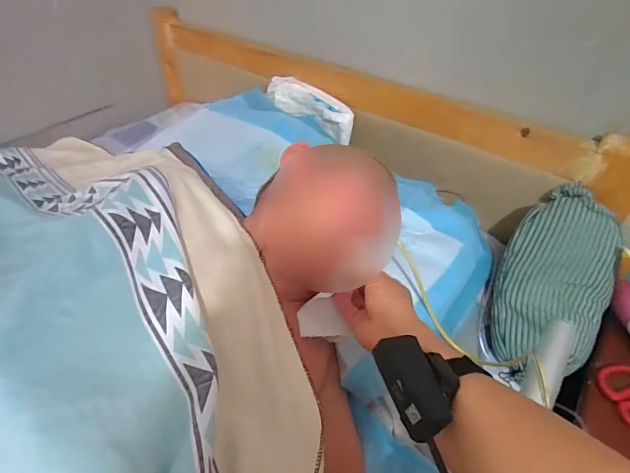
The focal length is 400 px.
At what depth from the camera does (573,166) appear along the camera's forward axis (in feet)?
2.019

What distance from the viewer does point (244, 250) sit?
0.454 metres

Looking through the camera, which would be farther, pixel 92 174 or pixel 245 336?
pixel 92 174

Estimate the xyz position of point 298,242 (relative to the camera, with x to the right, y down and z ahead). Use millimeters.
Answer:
(-20, 7, 490)

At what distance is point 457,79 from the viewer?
2.555 ft

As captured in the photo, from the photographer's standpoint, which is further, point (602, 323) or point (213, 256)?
point (602, 323)

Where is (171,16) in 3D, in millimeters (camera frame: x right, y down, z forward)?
(-372, -570, 1046)

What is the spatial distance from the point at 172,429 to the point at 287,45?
2.565 ft

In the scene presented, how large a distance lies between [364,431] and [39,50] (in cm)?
112.3

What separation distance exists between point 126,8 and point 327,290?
103.0 cm

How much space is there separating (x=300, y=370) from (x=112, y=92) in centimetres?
109.6

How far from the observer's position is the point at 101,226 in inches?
15.24

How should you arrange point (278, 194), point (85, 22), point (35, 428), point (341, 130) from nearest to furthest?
point (35, 428), point (278, 194), point (341, 130), point (85, 22)

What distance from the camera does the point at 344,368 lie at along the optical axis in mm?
488

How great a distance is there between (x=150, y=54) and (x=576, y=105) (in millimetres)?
1089

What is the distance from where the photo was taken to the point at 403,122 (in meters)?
0.772

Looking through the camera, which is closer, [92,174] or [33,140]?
[92,174]

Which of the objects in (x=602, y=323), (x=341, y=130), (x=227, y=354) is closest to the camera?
(x=227, y=354)

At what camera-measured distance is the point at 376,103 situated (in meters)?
0.788

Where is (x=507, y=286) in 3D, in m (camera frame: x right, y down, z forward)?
(0.292, 0.075, 0.614)

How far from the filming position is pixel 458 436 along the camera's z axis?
0.912ft

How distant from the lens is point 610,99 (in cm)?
61.4

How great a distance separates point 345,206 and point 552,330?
26.4 centimetres
